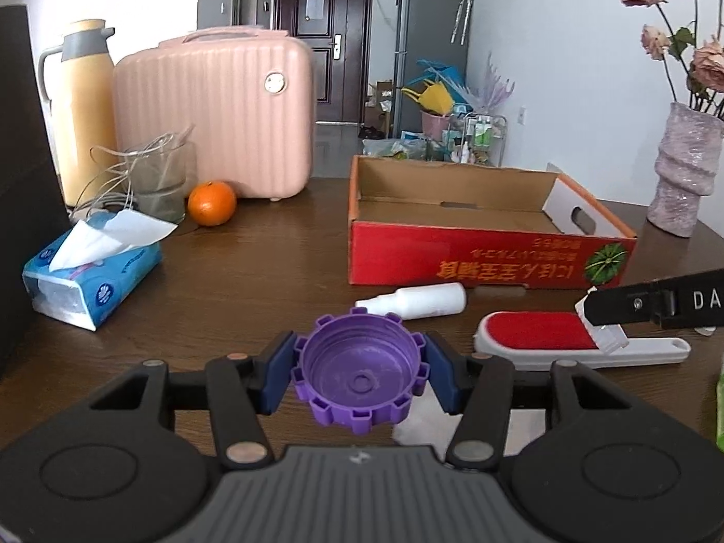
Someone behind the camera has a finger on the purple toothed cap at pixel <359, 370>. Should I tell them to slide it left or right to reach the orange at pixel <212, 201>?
left
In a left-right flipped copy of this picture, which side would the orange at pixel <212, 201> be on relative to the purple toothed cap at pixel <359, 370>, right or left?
right
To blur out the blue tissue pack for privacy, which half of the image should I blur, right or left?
left
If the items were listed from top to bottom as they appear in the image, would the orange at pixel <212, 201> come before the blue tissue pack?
yes
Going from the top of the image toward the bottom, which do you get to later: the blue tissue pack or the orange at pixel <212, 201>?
the blue tissue pack
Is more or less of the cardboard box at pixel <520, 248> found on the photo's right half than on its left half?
more
